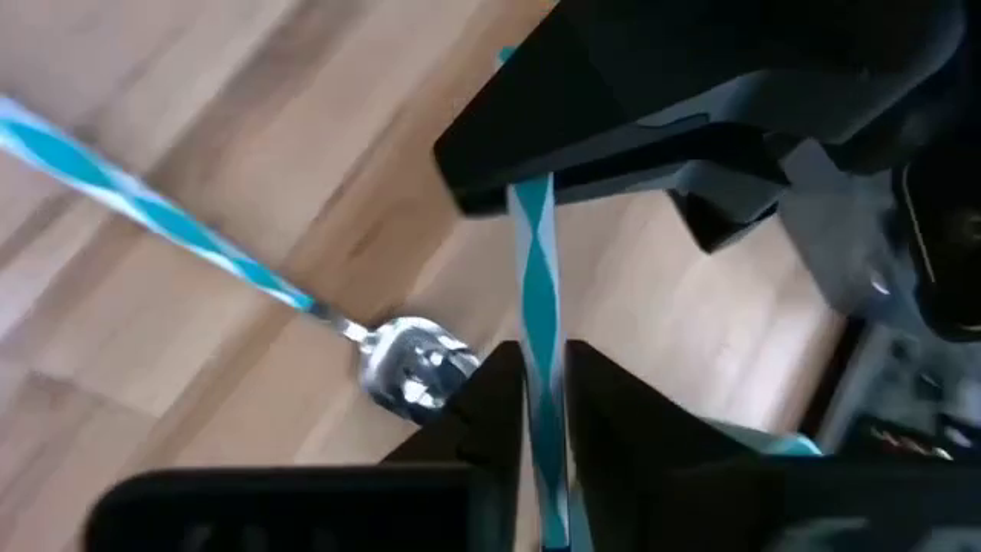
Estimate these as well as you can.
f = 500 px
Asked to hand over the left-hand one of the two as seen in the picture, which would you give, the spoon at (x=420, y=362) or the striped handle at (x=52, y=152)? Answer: the striped handle
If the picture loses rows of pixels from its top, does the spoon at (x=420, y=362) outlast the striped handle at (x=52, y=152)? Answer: yes
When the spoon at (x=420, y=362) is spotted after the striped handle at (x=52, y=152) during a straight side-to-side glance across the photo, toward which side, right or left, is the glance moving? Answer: right
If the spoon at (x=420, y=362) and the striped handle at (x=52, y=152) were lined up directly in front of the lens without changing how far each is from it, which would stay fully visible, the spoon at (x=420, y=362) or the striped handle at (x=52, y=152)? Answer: the striped handle
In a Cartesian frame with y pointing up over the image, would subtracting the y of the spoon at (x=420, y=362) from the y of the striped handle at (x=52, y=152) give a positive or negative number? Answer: positive
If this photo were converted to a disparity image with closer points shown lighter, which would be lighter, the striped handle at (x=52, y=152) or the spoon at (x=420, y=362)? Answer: the striped handle
